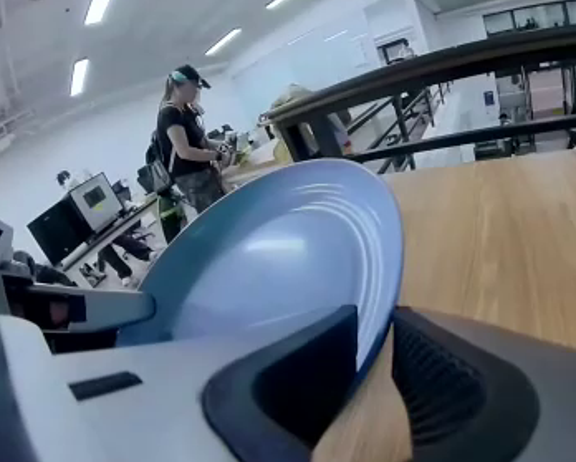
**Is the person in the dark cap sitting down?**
No, the person in the dark cap is standing.

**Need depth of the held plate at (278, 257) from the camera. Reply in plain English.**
Its depth is about 20.6 centimeters.

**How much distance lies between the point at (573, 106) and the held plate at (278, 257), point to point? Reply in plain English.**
Roughly 741.2 centimeters.

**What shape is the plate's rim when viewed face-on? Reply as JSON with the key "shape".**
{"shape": "round"}

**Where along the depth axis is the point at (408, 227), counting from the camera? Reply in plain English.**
The depth is 38.9 centimeters.

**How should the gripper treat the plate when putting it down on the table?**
It should keep a steady grip on the rim, lower the plate gently until it rests on the table, and only then open its jaws.

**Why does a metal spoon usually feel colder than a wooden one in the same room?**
Metal conducts heat away from your hand faster than wood does, so it feels colder even at the same temperature.

